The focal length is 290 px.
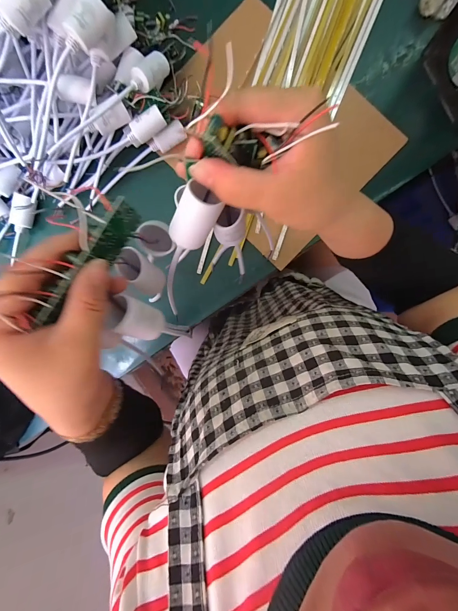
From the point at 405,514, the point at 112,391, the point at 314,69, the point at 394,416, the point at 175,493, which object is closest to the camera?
the point at 405,514

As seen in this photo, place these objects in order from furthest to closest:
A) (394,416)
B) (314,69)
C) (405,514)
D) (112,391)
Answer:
(314,69)
(112,391)
(394,416)
(405,514)

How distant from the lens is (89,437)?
244mm

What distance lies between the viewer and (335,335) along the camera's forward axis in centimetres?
23.2

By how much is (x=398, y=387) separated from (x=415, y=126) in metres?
0.449

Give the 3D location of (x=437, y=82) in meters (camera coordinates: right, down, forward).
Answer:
(0.297, -0.318, 0.407)

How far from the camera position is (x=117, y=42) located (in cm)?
33.1

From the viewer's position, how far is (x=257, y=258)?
422 millimetres

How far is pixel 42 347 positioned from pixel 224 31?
0.505 meters

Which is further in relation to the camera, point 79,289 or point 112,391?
point 112,391

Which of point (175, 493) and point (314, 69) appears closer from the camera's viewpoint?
point (175, 493)

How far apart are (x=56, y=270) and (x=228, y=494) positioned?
0.183 metres

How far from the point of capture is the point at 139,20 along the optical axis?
1.161ft

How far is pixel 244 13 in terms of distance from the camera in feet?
1.369

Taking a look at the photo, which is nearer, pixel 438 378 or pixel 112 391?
pixel 438 378

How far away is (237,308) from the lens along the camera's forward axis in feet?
1.632

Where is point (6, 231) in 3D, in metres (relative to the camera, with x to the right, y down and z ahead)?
(-0.339, -0.113, 0.437)

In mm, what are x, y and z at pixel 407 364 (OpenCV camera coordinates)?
(127, 42, 203)

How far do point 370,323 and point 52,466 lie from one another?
2.081ft

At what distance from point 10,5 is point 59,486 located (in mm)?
705

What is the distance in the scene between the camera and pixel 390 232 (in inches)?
9.32

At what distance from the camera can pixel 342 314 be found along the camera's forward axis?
25.0 cm

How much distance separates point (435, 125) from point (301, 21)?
24.1 cm
